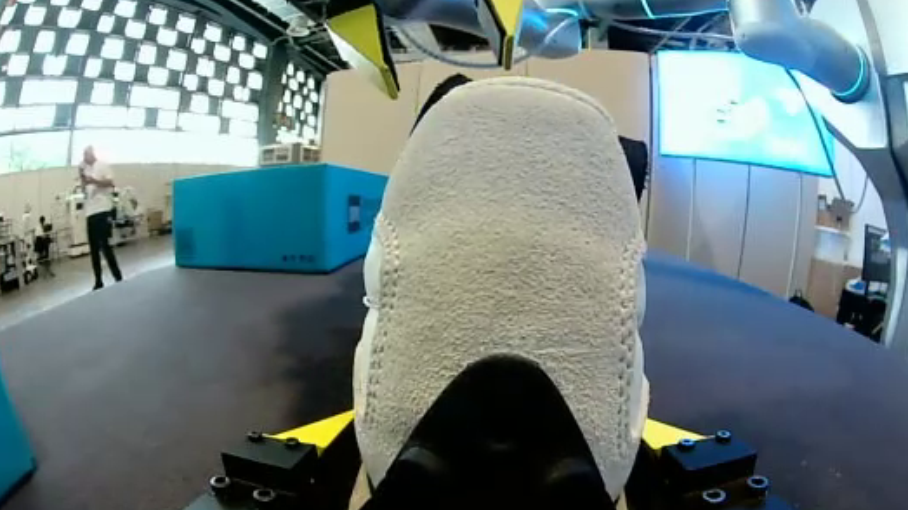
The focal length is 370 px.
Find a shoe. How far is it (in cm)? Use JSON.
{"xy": [507, 241], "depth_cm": 8.1}
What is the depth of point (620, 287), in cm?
8.1
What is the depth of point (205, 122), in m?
4.11
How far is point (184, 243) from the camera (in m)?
0.42
